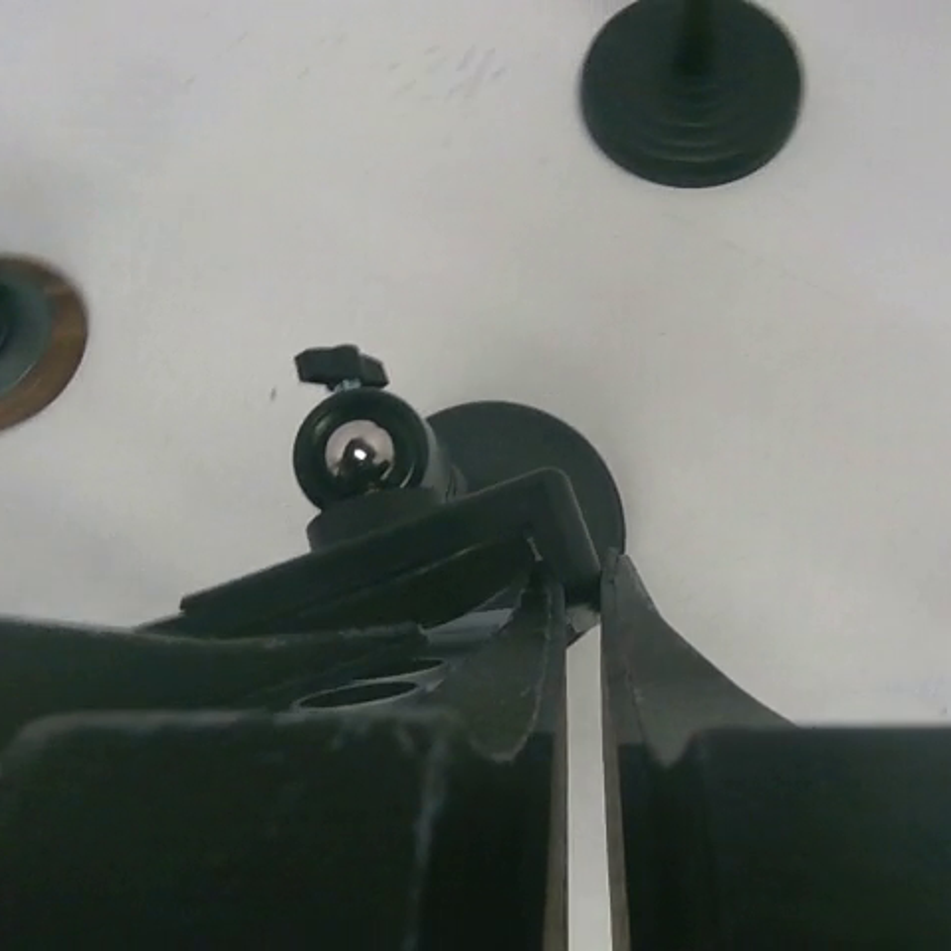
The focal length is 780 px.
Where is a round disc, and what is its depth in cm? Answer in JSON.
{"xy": [702, 129], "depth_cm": 36.9}
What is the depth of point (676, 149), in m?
0.368
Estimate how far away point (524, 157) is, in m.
0.386
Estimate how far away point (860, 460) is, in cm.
33.4
